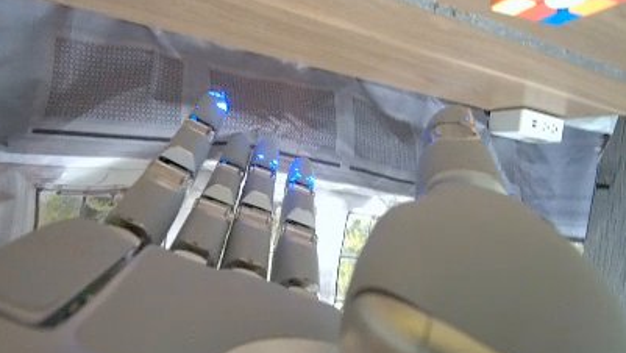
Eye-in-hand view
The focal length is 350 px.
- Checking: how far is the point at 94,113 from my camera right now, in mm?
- It's 427 mm away.
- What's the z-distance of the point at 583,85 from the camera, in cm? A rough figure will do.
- It's 57 cm away.
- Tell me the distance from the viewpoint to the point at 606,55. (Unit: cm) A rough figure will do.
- Somewhere near 46 cm.
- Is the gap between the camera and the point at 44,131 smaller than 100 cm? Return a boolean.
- True
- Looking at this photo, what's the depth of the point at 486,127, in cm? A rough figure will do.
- The point at 486,127 sits about 81 cm away.
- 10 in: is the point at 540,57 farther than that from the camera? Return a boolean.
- True
